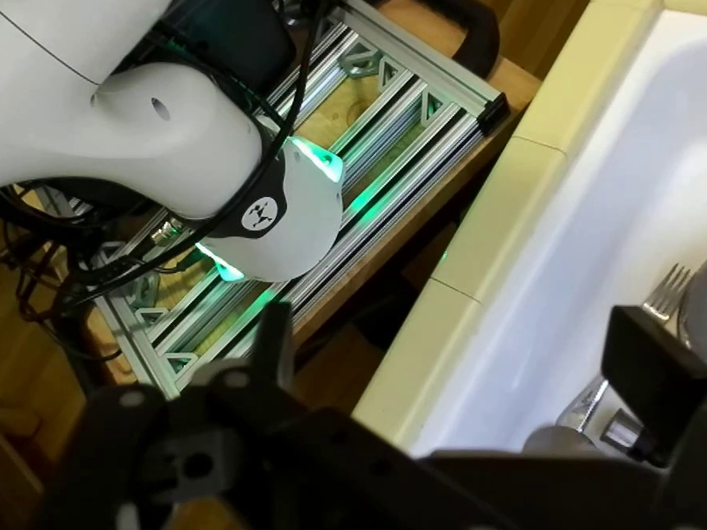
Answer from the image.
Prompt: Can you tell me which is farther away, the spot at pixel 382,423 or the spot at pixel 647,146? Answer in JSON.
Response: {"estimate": "spot at pixel 647,146"}

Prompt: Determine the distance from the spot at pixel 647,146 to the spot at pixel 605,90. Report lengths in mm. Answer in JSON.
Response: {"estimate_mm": 107}

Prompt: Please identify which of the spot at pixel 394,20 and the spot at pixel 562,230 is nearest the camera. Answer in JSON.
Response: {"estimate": "spot at pixel 562,230"}

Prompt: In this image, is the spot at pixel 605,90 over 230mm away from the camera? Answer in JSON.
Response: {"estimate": true}

